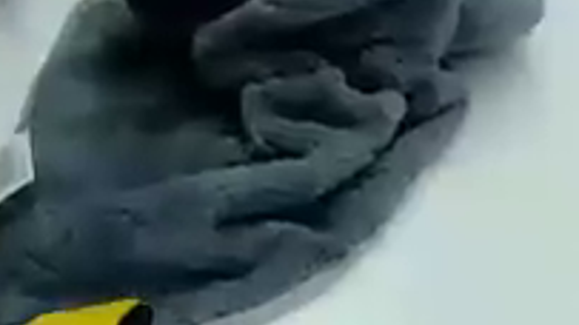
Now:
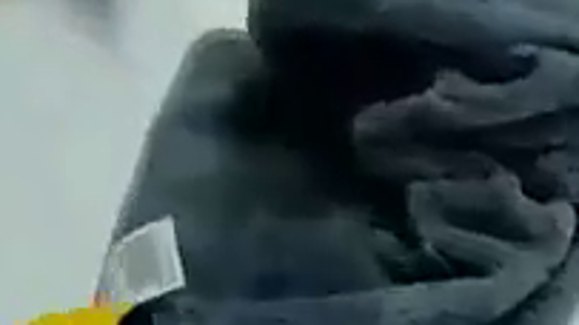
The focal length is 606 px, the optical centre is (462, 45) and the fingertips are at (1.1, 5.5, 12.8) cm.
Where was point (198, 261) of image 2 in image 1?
[63, 176]
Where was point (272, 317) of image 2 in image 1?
[115, 208]
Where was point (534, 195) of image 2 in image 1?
[360, 86]
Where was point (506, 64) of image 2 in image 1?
out of view
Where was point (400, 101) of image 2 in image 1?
[230, 13]
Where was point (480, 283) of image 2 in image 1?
[299, 163]
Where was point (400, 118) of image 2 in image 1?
[230, 28]
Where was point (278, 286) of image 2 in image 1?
[130, 189]
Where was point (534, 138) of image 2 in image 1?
[357, 33]
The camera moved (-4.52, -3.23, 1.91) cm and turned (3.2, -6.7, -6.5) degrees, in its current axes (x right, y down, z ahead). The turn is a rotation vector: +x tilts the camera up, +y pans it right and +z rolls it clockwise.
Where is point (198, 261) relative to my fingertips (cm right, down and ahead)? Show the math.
Match in image 1: (63, 176)
Lens distortion: too large to triangulate
Depth ~ 20.0 cm
Right of the camera ~ -9.9 cm
Down from the camera ~ 8.0 cm
Offset = (right, down, depth) - fingertips = (-9.9, 8.0, 20.0) - (1.1, 5.5, 12.8) = (-11.0, 2.5, 7.2) cm
Between the fingers? no
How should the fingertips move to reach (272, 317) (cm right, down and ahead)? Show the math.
Match in image 1: (115, 208)
Lens distortion: too large to triangulate
Depth ~ 16.7 cm
Right of the camera ~ -5.9 cm
Down from the camera ~ 8.4 cm
Offset = (right, down, depth) - fingertips = (-5.9, 8.4, 16.7) - (1.1, 5.5, 12.8) = (-7.0, 2.9, 3.9) cm
Between the fingers? no
